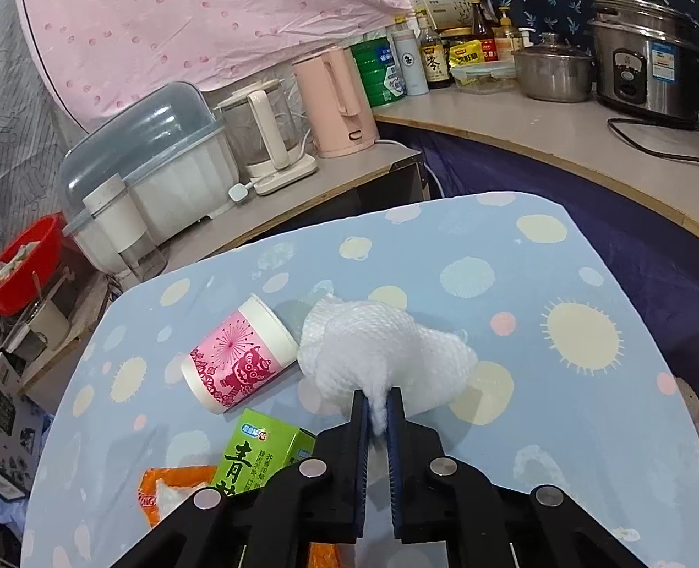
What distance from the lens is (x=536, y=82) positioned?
541 mm

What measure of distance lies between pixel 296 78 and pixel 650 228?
2.324ft

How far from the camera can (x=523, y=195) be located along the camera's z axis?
1.179 ft

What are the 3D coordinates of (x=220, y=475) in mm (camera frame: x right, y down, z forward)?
(-68, 95, 146)

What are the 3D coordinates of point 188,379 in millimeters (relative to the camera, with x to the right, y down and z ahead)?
(-117, 66, 220)

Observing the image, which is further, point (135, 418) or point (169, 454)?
point (135, 418)

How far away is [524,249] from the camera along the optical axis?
28.4 centimetres

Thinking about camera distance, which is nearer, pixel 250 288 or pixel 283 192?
pixel 250 288

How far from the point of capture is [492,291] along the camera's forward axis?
256 millimetres

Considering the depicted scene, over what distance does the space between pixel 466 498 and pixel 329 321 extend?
0.11 metres

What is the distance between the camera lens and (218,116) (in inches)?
24.33

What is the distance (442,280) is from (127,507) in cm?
33.8

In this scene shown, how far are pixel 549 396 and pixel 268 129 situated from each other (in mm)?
617

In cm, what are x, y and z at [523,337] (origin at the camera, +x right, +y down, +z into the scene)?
(12.2, 3.6, 21.7)

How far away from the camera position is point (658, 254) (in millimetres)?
319

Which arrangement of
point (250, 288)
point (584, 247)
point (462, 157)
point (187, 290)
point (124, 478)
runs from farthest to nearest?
point (462, 157)
point (187, 290)
point (250, 288)
point (584, 247)
point (124, 478)

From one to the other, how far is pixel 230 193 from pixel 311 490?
666mm

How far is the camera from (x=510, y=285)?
0.839ft

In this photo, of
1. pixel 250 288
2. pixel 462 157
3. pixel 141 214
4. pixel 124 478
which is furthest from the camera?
pixel 462 157

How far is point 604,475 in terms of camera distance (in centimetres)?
13.1

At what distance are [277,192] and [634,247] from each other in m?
0.63

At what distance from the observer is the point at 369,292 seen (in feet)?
0.96

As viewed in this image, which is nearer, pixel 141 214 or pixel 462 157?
pixel 141 214
